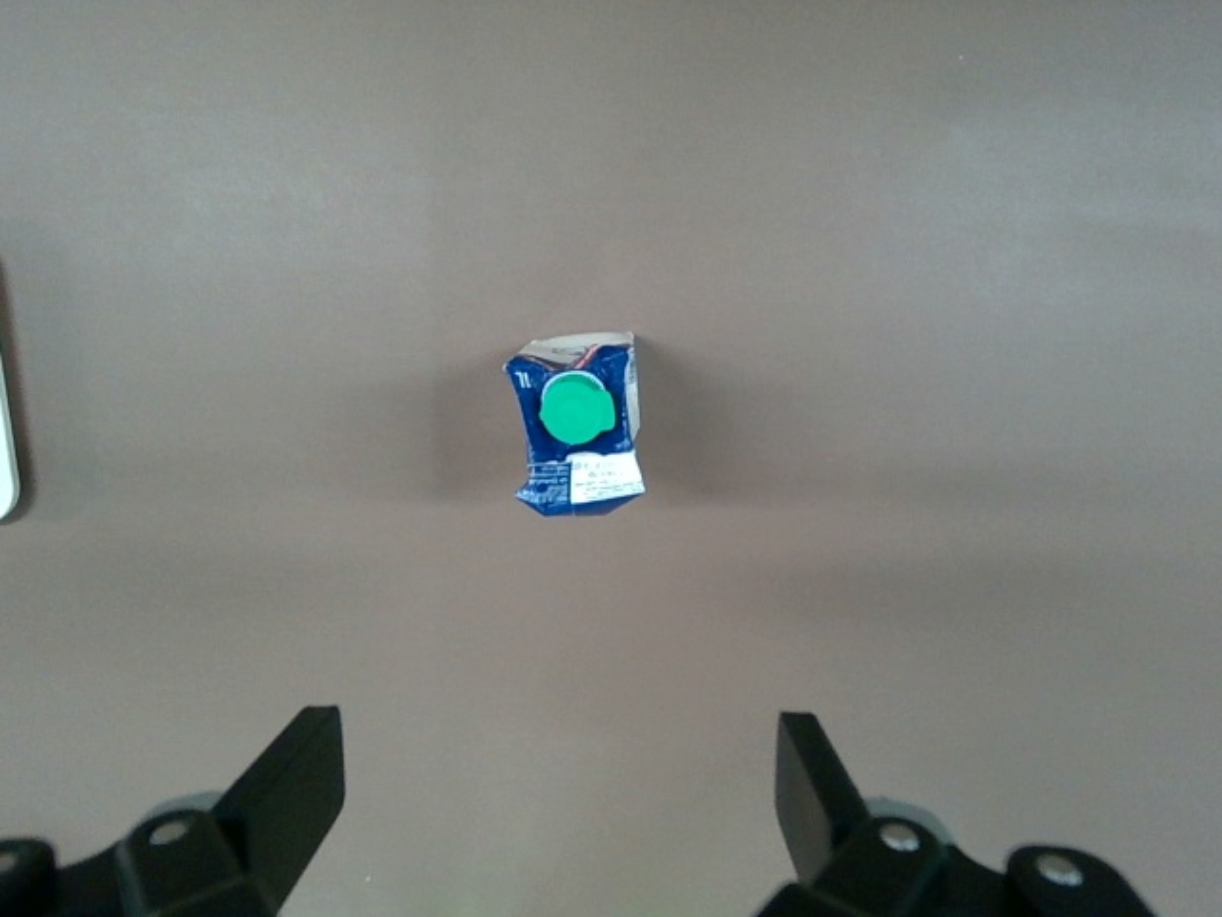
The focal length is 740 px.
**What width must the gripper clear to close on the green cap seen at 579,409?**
~3.3 cm

